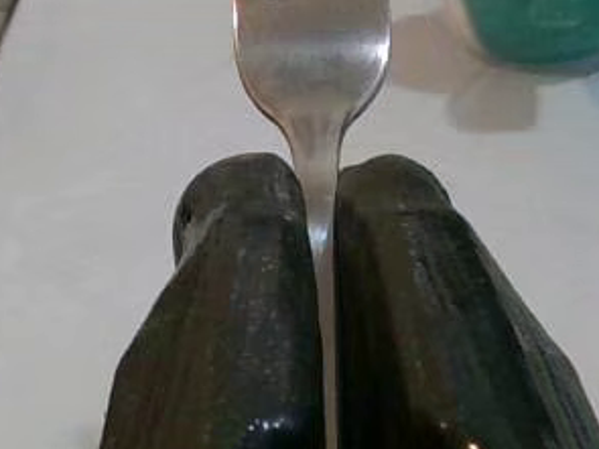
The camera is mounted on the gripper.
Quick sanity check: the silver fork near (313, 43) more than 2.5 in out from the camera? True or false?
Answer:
true
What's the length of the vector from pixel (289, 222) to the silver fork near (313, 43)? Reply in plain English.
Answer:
I'd say 1.6 in.
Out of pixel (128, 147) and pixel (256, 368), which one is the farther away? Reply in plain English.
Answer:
Pixel (128, 147) is farther.
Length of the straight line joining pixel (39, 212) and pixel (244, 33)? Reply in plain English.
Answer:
Roughly 7.0 in.
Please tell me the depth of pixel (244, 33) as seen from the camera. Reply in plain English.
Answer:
Roughly 4.6 in.
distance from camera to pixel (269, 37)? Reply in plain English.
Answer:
I'd estimate 4.5 in.
